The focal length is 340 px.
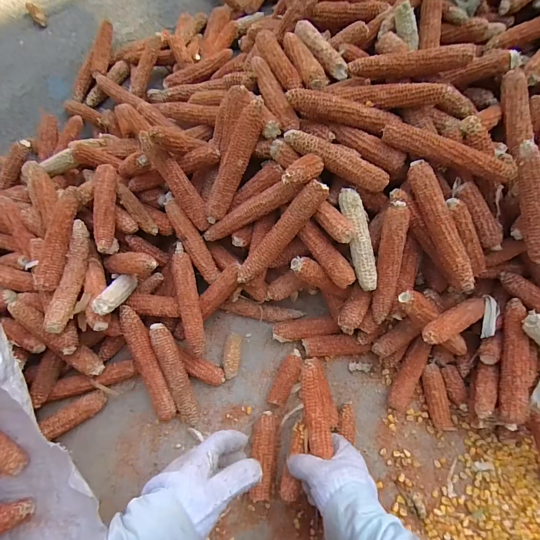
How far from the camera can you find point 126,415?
548 mm

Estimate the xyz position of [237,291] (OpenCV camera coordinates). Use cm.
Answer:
(-5.3, 3.5, 56.3)

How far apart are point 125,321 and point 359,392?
1.253 ft

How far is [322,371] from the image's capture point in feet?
1.788

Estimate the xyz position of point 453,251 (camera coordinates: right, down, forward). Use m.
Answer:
(0.234, -0.023, 0.437)

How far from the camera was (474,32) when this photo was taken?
21.62 inches

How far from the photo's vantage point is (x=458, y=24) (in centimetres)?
54.0

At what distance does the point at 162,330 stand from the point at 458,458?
48.7 centimetres

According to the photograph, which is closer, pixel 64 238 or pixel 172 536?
pixel 172 536

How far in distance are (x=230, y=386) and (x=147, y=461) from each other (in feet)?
0.546

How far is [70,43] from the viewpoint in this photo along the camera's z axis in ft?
2.763

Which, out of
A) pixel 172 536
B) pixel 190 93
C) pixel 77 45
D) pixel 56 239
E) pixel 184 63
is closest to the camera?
pixel 172 536

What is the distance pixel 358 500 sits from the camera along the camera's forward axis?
37.0 centimetres

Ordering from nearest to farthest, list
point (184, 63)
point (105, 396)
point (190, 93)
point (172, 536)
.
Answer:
point (172, 536) < point (105, 396) < point (190, 93) < point (184, 63)

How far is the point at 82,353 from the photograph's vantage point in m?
0.525

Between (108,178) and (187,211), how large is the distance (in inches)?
5.79

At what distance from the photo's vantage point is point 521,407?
1.490 feet

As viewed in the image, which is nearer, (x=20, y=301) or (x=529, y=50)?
(x=20, y=301)

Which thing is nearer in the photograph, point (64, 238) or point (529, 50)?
point (64, 238)

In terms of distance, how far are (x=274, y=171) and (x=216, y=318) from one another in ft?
0.893

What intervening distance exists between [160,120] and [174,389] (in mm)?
472

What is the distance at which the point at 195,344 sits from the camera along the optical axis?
517 mm

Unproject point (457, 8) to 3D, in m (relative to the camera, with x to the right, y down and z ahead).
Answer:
(0.294, -0.409, 0.538)
